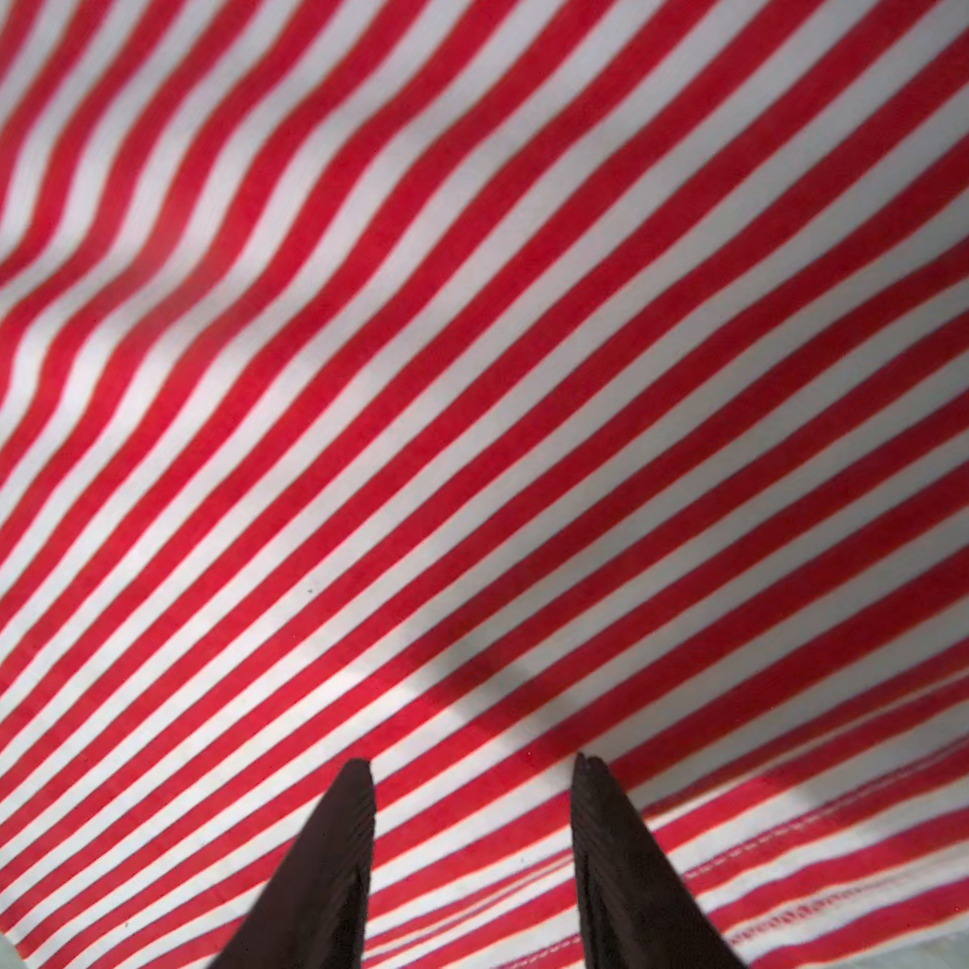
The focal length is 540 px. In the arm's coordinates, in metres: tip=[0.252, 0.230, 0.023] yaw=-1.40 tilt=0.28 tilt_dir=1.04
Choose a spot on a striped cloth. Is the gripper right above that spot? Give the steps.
Striped cloth: at (461, 392)
Going straight down, the gripper lands at: (471, 746)
Error right in the picture ≈ -0.004 m
Error up in the picture ≈ 0.063 m
Picture right, in the arm's axes = (cos(yaw), sin(yaw)) = (cos(-1.40), sin(-1.40)) = (0.170, -0.985)
Picture up, in the arm's axes = (-sin(yaw), cos(yaw)) = (0.985, 0.170)
Move = error right × picture right + error up × picture up = -0.004 × (0.170, -0.985) + 0.063 × (0.985, 0.170) = (0.061, 0.015) m
Target = tip + move = (0.252, 0.230) + (0.061, 0.015) = (0.313, 0.245) m
Distance to move = √(0.061² + 0.015²) = 0.063 m
Lined up (within 0.02 m)? 0.063 ≥ 0.02, so no
